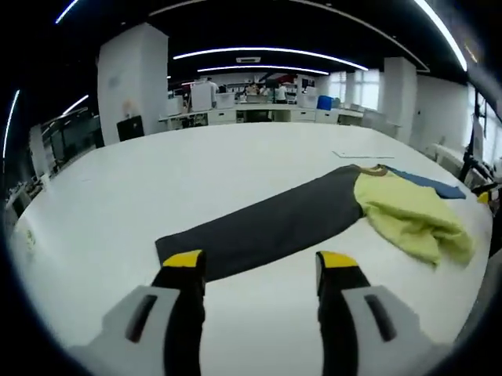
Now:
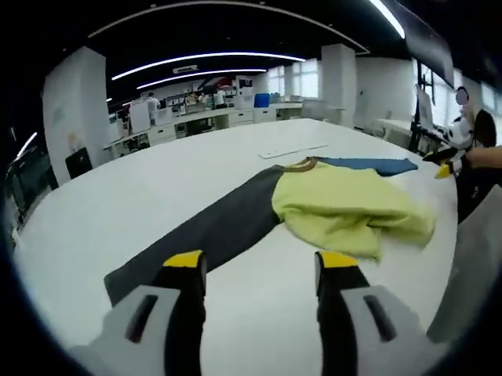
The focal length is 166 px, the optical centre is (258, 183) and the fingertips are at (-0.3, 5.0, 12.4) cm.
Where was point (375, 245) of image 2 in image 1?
[437, 252]
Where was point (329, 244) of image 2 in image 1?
[403, 243]
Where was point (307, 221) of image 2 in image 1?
[385, 220]
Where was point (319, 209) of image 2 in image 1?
[396, 211]
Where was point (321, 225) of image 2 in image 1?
[396, 225]
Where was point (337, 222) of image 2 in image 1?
[408, 225]
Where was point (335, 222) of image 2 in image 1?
[407, 226]
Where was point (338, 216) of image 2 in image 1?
[409, 220]
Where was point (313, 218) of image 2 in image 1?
[389, 218]
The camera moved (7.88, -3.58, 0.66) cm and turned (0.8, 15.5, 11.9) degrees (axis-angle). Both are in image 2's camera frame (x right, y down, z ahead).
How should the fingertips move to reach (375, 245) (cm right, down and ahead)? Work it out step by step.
In image 1: (437, 252)
Lens distortion: large, but it has little effect on this depth
Without the rotation = (437, 252) rotated by (-0.8, -15.5, -11.9) degrees = (369, 213)
Disparity in y = 213 − 245 = -32 px
Pixels from centre = 213 − 183 = 30 px
Depth = (focal length × move down − pixels from centre × move ahead) / disparity = (166 × (-3.58) − 30 × 0.66) / (-32) = (-594.28 − 19.8) / (-32) = -614.08 / (-32) = 19.2 cm
Right of the camera ≈ 17.6 cm
Down from the camera ≈ 9.4 cm
Offset = (right, down, depth) − fingertips = (17.6, 9.4, 19.2) − (-0.3, 5.0, 12.4) = (17.9, 4.4, 6.8) cm
Would the fingertips close on that exact spot? no
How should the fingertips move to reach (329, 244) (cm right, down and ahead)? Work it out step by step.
In image 1: (403, 243)
Lens distortion: too large to triangulate
Estimated depth ≈ 21.8 cm
Right of the camera ≈ 10.5 cm
Down from the camera ≈ 8.9 cm
Offset = (right, down, depth) − fingertips = (10.5, 8.9, 21.8) − (-0.3, 5.0, 12.4) = (10.8, 3.9, 9.4) cm
Would the fingertips close on that exact spot? no
